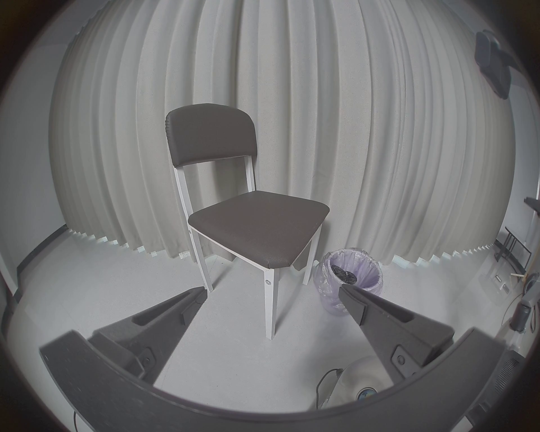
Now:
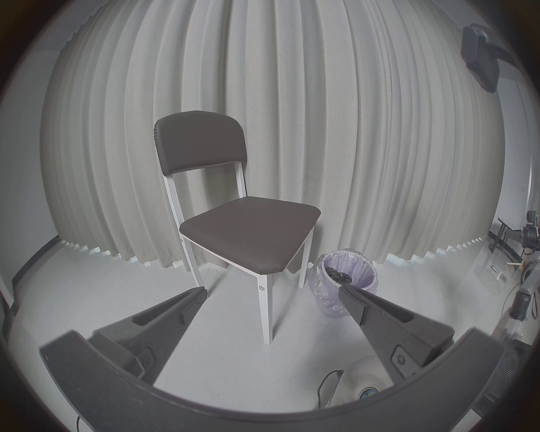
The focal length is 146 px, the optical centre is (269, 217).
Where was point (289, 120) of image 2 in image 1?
[301, 116]
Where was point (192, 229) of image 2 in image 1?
[201, 221]
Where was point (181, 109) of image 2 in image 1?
[193, 101]
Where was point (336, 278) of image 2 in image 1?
[341, 276]
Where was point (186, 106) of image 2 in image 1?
[197, 98]
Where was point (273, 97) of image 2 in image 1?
[285, 92]
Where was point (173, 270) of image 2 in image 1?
[180, 261]
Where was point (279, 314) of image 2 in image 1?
[283, 309]
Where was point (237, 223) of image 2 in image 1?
[245, 217]
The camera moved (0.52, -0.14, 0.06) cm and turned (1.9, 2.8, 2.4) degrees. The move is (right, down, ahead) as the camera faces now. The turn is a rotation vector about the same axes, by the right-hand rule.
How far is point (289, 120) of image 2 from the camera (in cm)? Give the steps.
In image 1: (301, 116)
Lens distortion: too large to triangulate
Depth by eye ≈ 53.2 cm
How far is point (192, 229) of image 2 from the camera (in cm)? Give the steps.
In image 1: (201, 221)
Lens distortion: too large to triangulate
Depth by eye ≈ 39.6 cm
